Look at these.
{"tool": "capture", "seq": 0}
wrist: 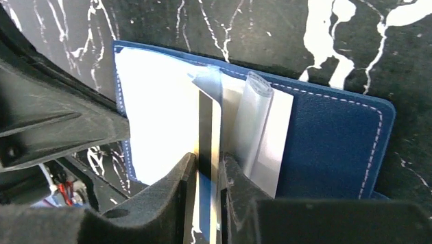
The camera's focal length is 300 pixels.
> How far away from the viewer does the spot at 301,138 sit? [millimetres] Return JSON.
{"value_mm": 127}
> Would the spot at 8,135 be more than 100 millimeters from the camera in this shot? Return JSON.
{"value": true}
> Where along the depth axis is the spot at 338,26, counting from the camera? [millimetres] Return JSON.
{"value_mm": 104}
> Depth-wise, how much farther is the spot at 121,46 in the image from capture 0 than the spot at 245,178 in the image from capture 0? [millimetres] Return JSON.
{"value_mm": 80}
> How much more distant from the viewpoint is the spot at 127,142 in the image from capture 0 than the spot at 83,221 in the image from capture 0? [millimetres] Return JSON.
{"value_mm": 172}
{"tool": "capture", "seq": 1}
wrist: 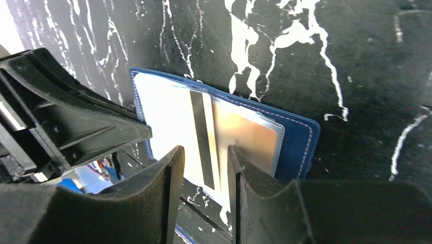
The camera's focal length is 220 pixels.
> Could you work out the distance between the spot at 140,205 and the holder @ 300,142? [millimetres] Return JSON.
{"value_mm": 93}
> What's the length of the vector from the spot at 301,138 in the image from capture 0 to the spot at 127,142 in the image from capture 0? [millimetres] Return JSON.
{"value_mm": 126}
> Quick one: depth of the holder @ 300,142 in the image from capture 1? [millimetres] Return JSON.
{"value_mm": 124}
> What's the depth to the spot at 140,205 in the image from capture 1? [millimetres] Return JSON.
{"value_mm": 65}
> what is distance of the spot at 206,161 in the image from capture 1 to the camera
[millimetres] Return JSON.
{"value_mm": 188}
